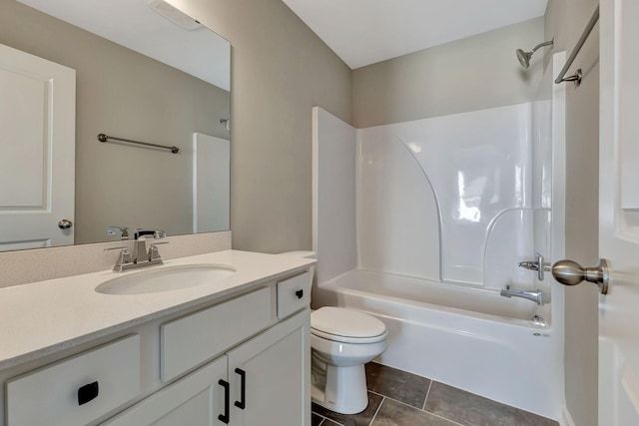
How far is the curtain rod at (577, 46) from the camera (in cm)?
118.0
